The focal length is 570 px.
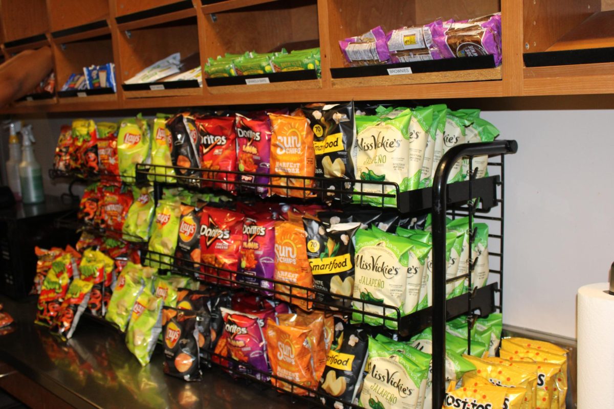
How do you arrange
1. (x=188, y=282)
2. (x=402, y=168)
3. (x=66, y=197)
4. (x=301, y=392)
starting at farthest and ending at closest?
(x=66, y=197) → (x=188, y=282) → (x=301, y=392) → (x=402, y=168)

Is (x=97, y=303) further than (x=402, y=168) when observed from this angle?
Yes

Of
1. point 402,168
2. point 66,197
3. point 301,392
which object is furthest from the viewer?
point 66,197

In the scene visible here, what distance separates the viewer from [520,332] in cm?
164

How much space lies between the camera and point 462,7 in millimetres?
1608

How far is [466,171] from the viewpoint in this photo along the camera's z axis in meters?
1.49

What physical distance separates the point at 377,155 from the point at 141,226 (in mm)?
1152

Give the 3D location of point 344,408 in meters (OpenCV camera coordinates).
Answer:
(0.10, 0.53, 1.48)

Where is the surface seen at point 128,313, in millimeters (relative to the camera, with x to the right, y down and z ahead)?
(-661, 404, 2104)

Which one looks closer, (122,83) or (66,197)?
(122,83)

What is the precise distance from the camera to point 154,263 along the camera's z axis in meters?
2.14

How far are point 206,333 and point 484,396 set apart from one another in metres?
0.90

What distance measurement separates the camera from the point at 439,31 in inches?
49.8

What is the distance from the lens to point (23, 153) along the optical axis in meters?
3.11

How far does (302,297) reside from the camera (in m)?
1.50

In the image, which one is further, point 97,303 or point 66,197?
point 66,197

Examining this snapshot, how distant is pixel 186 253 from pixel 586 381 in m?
1.22

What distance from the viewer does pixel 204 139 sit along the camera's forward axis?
5.86ft

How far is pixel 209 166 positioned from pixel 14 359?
3.49ft

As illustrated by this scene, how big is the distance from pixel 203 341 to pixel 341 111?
0.88 m

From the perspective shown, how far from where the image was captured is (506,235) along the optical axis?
1667 mm

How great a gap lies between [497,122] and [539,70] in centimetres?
52

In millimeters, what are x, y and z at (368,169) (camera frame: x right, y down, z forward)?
(147, -82, 1355)
